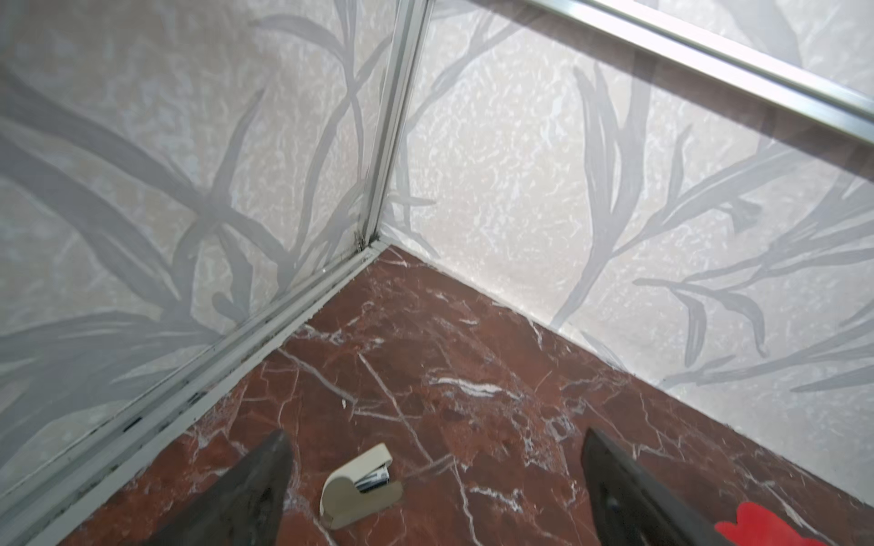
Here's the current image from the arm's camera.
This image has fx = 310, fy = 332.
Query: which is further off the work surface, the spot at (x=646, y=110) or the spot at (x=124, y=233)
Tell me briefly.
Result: The spot at (x=646, y=110) is higher.
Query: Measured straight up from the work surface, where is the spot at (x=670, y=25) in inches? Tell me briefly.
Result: It's 15.5 inches up.
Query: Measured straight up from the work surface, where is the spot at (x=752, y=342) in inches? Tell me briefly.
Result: Its height is 4.8 inches.
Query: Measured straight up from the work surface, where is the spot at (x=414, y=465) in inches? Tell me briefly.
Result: It's 0.0 inches up.
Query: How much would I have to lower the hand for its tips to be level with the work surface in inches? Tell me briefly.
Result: I'd estimate 8.5 inches.
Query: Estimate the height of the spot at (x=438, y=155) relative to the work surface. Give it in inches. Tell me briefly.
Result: Its height is 6.3 inches.
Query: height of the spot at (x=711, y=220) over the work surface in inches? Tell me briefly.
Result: Its height is 9.5 inches.
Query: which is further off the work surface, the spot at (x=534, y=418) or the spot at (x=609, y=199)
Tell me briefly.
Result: The spot at (x=609, y=199) is higher.
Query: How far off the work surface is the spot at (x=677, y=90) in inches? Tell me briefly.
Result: It's 13.7 inches up.
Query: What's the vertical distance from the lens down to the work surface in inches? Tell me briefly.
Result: It's 12.2 inches up.
